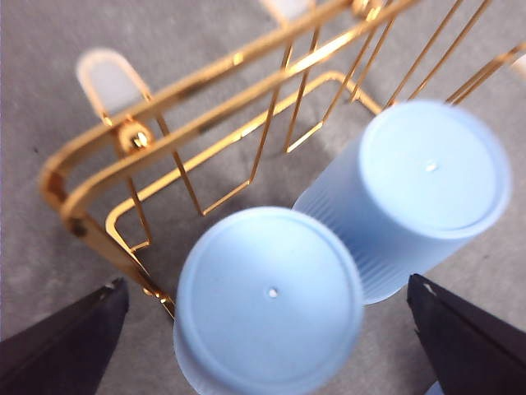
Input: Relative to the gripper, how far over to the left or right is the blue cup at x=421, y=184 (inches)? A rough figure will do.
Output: 2in right.
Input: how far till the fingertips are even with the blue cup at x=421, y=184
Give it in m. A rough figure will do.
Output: Approx. 0.02m.
